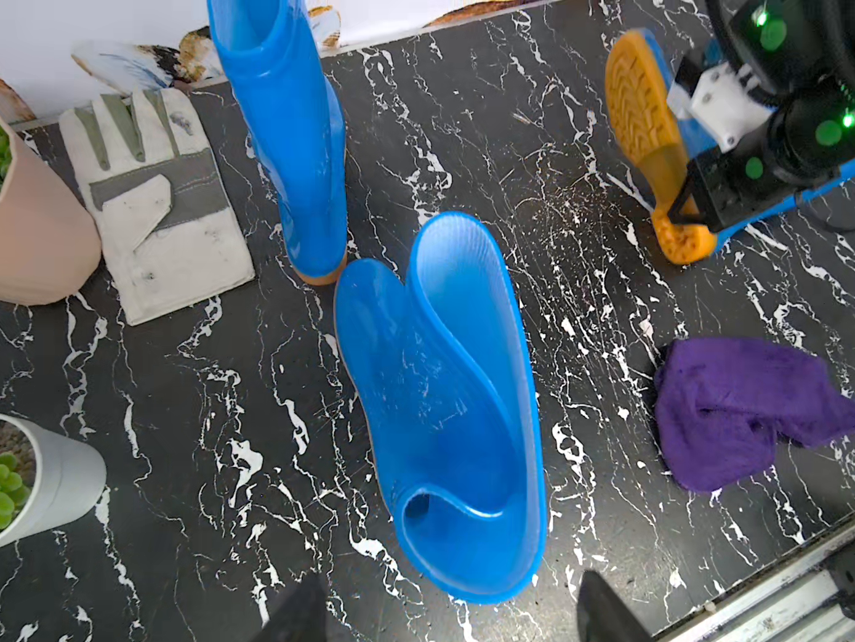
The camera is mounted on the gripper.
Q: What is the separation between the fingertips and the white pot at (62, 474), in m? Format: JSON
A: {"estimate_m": 0.371}
